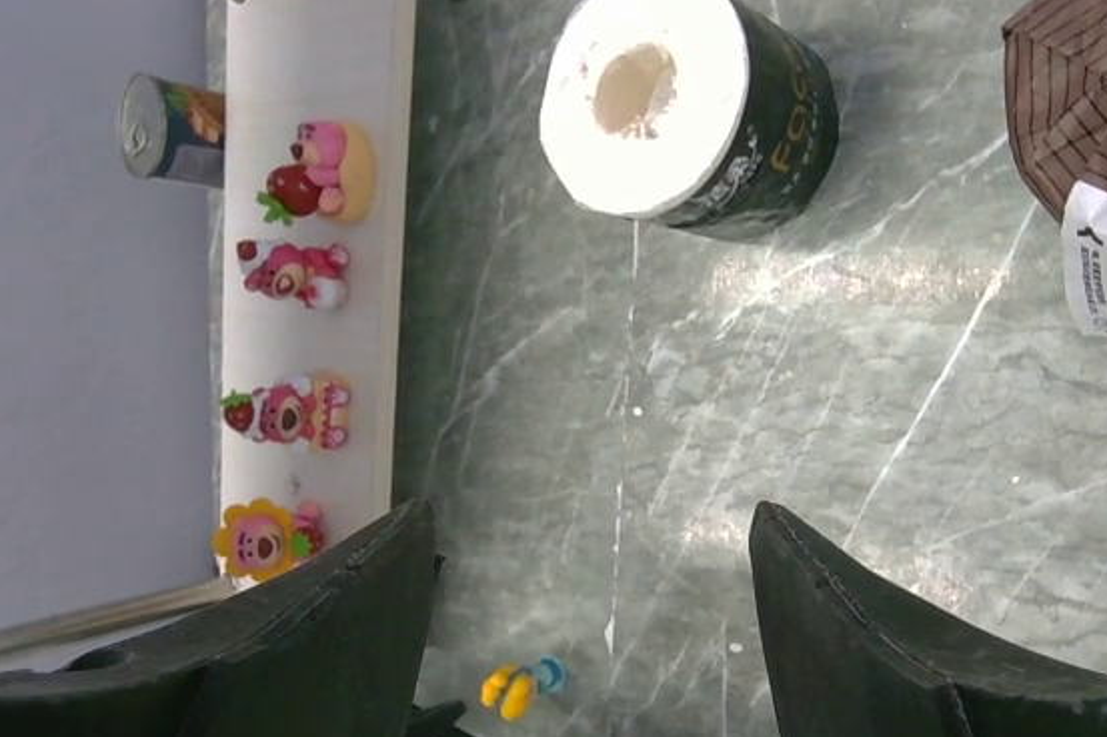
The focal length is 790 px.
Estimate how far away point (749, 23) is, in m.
0.303
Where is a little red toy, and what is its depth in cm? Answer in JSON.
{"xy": [281, 269], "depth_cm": 47.7}
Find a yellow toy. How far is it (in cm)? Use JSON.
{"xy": [509, 689], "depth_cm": 48.1}
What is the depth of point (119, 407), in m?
0.730
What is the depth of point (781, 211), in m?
0.375
